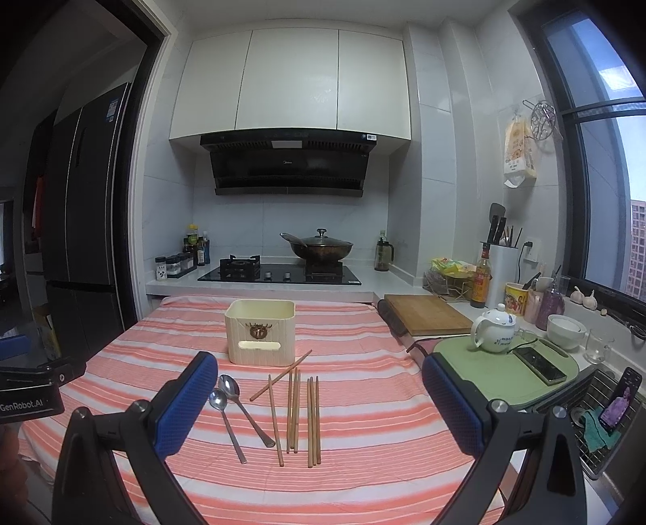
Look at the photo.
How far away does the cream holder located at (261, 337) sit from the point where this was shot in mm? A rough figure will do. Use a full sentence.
The cream holder located at (261, 337) appears at a camera distance of 530 mm.
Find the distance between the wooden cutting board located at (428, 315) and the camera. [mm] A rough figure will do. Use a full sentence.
The estimated depth of the wooden cutting board located at (428, 315) from the camera is 680 mm.
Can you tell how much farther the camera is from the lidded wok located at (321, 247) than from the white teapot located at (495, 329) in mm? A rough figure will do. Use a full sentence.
The camera's distance to the lidded wok located at (321, 247) is greater than its distance to the white teapot located at (495, 329) by 685 mm.
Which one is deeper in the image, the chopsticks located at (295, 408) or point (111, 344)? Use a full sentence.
Of point (111, 344) and the chopsticks located at (295, 408), the one farther from the camera is point (111, 344).
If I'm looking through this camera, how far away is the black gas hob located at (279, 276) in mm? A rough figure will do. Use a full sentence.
The estimated depth of the black gas hob located at (279, 276) from the camera is 1189 mm.
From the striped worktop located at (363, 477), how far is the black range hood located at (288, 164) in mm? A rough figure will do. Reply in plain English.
Straight-line distance, the striped worktop located at (363, 477) to the black range hood located at (288, 164): 1355 mm.
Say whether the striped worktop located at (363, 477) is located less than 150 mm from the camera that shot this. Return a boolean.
false
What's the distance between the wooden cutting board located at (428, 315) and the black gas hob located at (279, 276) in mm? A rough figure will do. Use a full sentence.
The wooden cutting board located at (428, 315) and the black gas hob located at (279, 276) are 735 mm apart.
